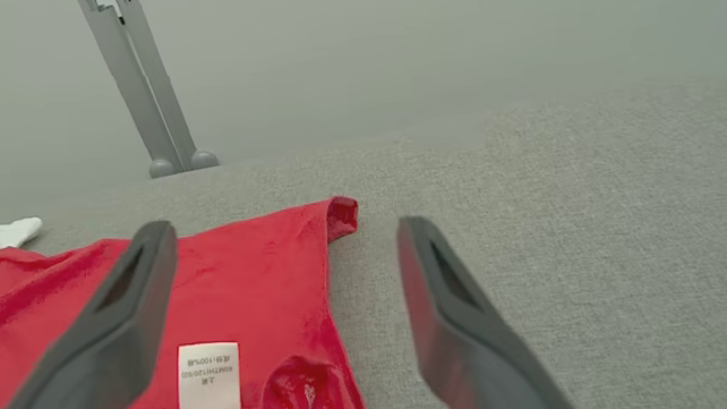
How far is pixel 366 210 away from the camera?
1.230 ft

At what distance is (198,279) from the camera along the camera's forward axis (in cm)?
33.3

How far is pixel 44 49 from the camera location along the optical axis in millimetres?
704

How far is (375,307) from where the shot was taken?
29.9 centimetres

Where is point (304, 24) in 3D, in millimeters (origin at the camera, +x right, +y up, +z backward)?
(-75, 232, -714)

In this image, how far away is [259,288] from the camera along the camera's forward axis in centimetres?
31.5

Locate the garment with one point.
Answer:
(19, 376)

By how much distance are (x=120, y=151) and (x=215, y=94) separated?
179 millimetres

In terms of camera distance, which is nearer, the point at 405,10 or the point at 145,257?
the point at 145,257

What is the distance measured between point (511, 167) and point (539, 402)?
32.7cm

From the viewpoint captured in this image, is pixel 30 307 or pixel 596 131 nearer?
pixel 30 307

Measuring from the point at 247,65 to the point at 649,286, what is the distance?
581 millimetres

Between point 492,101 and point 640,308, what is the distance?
54.8 cm

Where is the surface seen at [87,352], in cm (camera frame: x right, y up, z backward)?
(-3.8, -2.1, -7.3)

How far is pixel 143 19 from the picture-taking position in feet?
2.281

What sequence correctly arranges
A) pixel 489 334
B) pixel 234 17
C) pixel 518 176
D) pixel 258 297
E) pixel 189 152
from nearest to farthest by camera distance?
pixel 489 334
pixel 258 297
pixel 518 176
pixel 234 17
pixel 189 152

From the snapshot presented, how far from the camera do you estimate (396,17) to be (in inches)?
28.29

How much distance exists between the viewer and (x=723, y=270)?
11.40 inches
